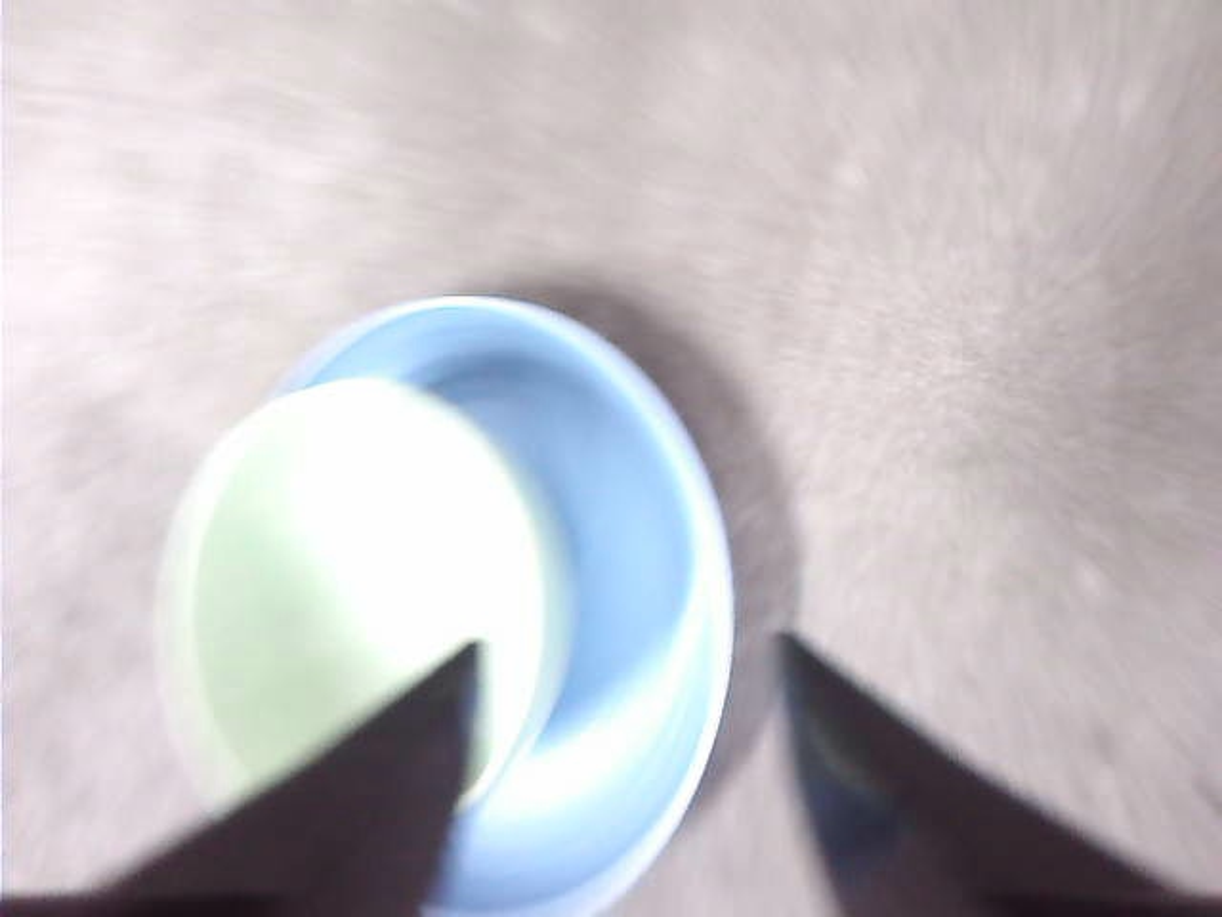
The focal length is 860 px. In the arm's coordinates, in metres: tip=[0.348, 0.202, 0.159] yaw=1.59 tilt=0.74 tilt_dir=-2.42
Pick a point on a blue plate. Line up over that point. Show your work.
Blue plate: at (579, 816)
Spot straight below the gripper: (869, 638)
Gap right in the image ≈ -0.085 m
Gap up in the image ≈ -0.054 m
Image right, in the arm's axes = (cos(yaw), sin(yaw)) = (cos(1.59), sin(1.59)) = (-0.019, 1.000)
Image up, in the arm's axes = (-sin(yaw), cos(yaw)) = (-1.000, -0.019)
Move = gap right × image right + gap up × image up = -0.085 × (-0.019, 1.000) + (-0.054) × (-1.000, -0.019) = (0.056, -0.084) m
New position = tip + move = (0.348, 0.202) + (0.056, -0.084) = (0.404, 0.118) m
Distance to move = √(0.056² + (-0.084)²) = 0.101 m
Lined up to begin with (within 0.02 m)? 0.101 ≥ 0.02, so no
